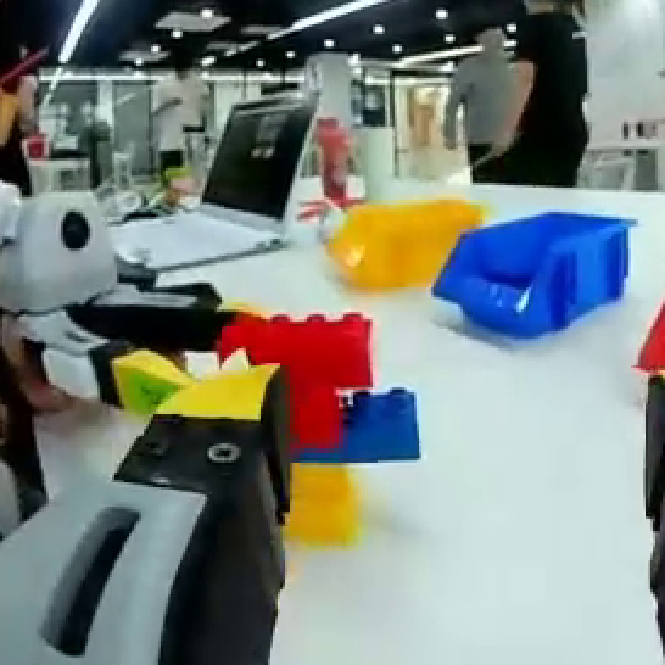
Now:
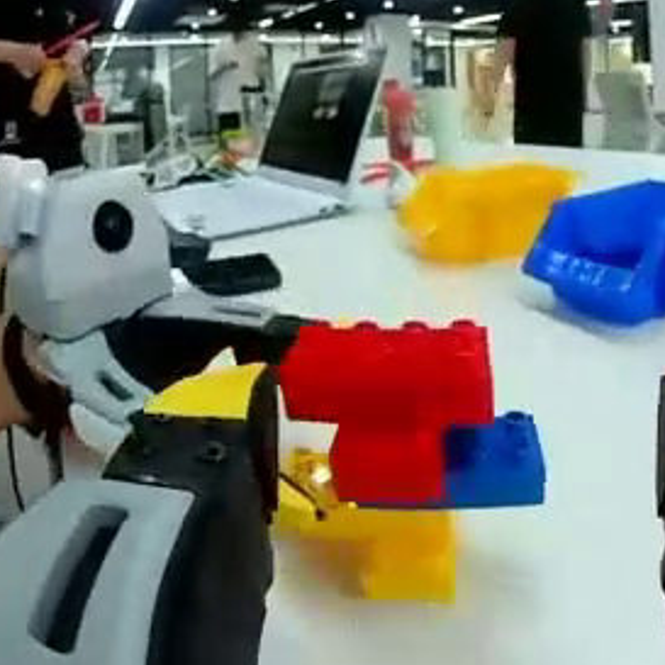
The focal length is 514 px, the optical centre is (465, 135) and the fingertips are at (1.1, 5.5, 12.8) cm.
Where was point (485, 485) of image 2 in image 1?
[373, 443]
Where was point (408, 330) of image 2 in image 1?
[311, 321]
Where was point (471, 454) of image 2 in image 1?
[358, 417]
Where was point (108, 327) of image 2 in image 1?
[69, 308]
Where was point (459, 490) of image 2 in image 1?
[352, 447]
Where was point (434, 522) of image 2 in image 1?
[335, 475]
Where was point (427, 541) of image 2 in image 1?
[330, 491]
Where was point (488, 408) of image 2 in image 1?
[368, 378]
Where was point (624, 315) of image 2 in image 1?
[522, 329]
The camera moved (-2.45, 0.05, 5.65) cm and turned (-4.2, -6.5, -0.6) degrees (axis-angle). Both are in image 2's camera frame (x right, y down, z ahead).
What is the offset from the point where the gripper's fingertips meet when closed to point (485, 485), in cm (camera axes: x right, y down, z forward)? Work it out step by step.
In image 1: (373, 443)
Lens distortion: too large to triangulate
Depth ≈ 13.5 cm
Right of the camera ≈ 0.6 cm
Down from the camera ≈ 11.1 cm
From the fingertips = (right, down, depth) - fingertips = (0.6, 11.1, 13.5) - (1.1, 5.5, 12.8) = (-0.5, 5.6, 0.7) cm
Would closing now pinch that exact spot? no
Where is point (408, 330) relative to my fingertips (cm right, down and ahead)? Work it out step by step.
In image 1: (311, 321)
Lens distortion: too large to triangulate
Depth ≈ 15.9 cm
Right of the camera ≈ -1.9 cm
Down from the camera ≈ 6.4 cm
From the fingertips = (right, down, depth) - fingertips = (-1.9, 6.4, 15.9) - (1.1, 5.5, 12.8) = (-3.0, 0.9, 3.1) cm
Would closing now pinch that exact spot? no
